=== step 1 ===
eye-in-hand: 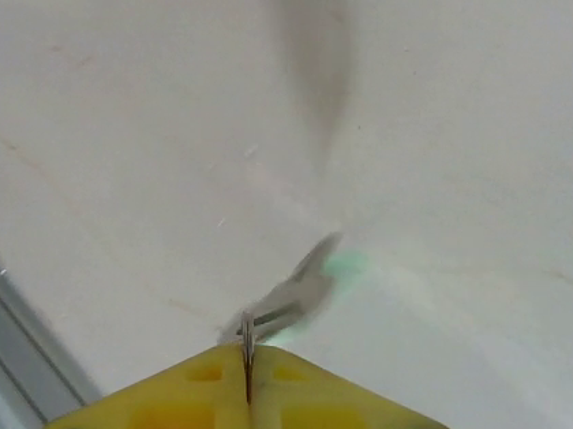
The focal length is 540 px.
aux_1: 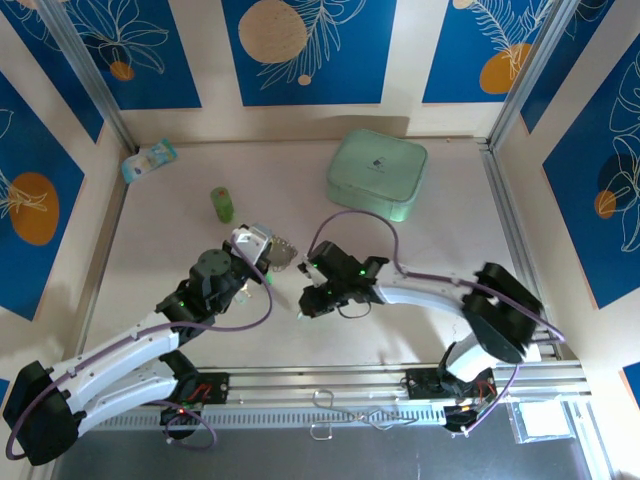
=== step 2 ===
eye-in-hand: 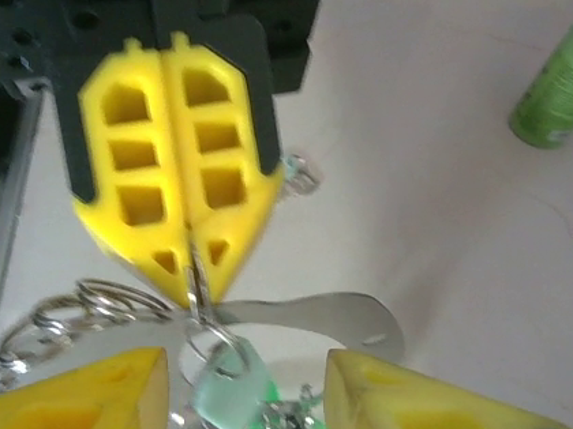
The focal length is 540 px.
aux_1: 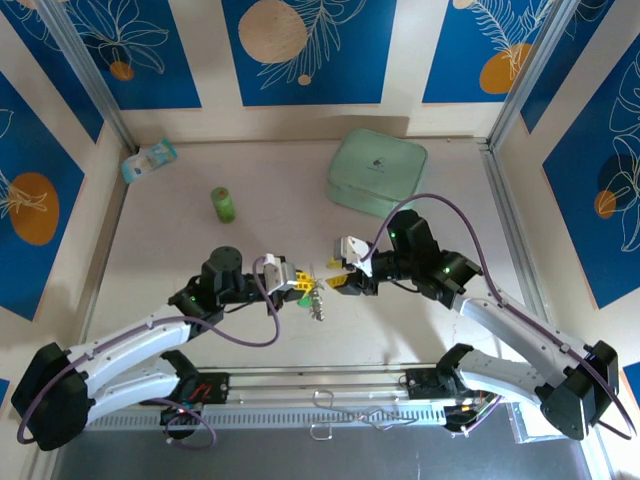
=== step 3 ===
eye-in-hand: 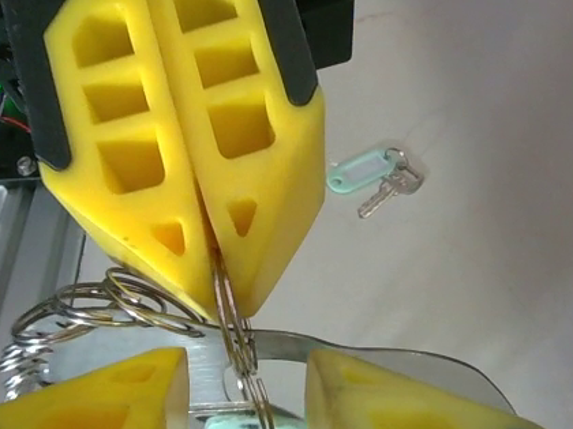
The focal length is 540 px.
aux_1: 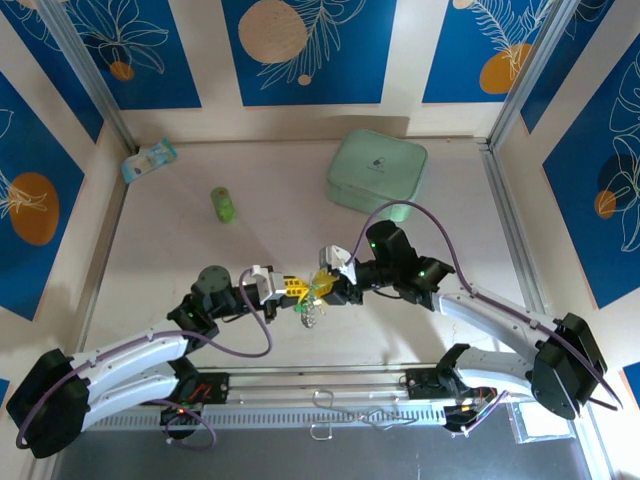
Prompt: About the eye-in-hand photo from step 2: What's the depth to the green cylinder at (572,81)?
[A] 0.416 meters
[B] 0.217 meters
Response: A

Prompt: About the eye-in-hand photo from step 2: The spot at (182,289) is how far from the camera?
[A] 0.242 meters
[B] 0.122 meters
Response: B

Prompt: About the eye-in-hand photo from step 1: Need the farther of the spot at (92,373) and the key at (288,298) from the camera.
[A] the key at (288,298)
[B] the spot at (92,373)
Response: B

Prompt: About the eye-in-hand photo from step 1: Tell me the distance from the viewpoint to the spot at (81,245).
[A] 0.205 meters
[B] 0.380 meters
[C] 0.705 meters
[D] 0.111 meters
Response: A

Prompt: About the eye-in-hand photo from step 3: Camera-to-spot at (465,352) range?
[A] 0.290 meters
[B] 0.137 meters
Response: A

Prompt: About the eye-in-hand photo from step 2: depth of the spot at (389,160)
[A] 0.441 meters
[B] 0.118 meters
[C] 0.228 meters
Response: A

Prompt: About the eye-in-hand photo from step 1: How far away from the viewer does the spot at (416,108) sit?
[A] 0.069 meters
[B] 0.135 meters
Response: B

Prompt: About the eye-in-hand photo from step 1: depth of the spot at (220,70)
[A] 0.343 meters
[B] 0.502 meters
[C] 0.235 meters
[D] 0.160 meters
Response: D

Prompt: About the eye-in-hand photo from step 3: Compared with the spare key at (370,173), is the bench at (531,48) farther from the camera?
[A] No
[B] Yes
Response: B

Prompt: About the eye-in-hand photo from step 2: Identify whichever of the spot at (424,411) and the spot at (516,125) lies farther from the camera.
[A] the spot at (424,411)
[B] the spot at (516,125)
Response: B

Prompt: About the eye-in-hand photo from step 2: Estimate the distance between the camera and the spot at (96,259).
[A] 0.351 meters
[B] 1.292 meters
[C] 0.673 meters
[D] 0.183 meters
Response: A

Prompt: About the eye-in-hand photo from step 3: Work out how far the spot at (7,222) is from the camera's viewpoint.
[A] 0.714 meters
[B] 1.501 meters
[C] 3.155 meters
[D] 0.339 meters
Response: D

